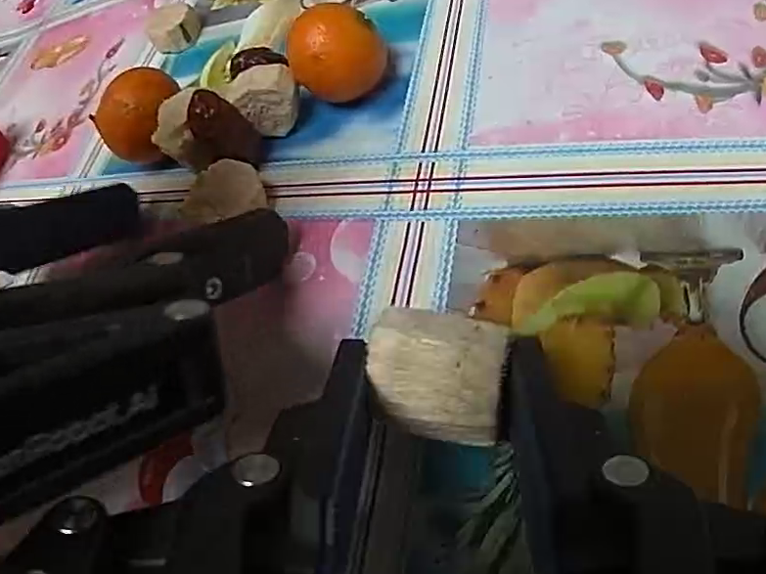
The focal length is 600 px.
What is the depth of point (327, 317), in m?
0.147
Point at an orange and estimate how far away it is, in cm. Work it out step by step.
Location: (335, 51)
Endpoints: (302, 85), (369, 18)
Apparent size = sqrt((369 - 302)**2 + (85 - 18)**2) = 95 px
True size ~ 2.8 cm
Distance = focal length * true size / apparent size = 600 * 2.8 / 95 = 17.7 cm
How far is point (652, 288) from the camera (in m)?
0.130
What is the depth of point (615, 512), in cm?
7.0
